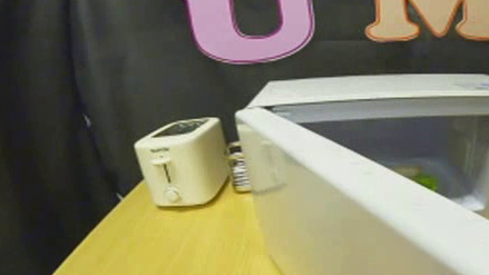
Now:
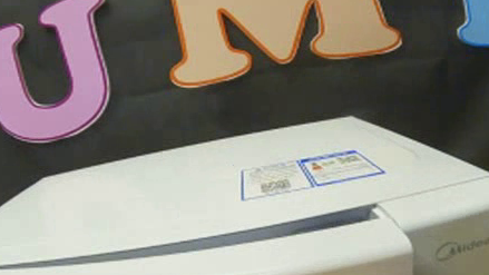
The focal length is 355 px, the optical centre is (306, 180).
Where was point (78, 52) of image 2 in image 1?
[292, 3]
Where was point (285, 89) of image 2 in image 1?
[431, 53]
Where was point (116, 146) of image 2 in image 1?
[307, 71]
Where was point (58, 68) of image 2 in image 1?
[270, 11]
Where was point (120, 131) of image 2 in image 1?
[310, 63]
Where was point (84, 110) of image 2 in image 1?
[286, 44]
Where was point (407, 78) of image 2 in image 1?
out of view
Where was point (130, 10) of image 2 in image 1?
out of view
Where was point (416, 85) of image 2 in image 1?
out of view
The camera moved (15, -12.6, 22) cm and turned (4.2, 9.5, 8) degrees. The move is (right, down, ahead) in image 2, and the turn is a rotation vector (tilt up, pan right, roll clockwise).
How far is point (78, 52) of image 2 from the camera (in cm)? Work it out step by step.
In image 1: (292, 3)
Lens distortion: too large to triangulate
Depth by eye ~ 41.8 cm
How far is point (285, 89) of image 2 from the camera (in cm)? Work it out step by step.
In image 1: (431, 53)
Lens distortion: too large to triangulate
Depth by eye ~ 50.6 cm
